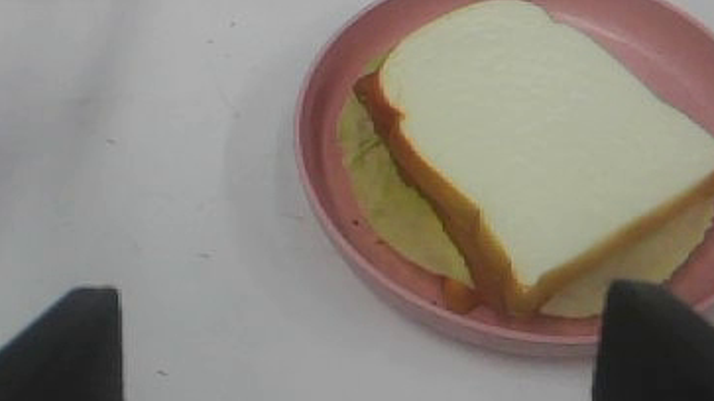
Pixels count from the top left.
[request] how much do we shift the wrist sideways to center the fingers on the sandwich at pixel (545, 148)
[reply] Around 8.1 cm to the right.
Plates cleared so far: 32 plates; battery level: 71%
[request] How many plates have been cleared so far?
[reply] So far, 32 plates have been cleared.
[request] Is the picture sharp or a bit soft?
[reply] The picture is a bit soft, without crisp fine detail.
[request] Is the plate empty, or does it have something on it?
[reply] It has something on it
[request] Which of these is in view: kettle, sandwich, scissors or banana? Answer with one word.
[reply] Sandwich
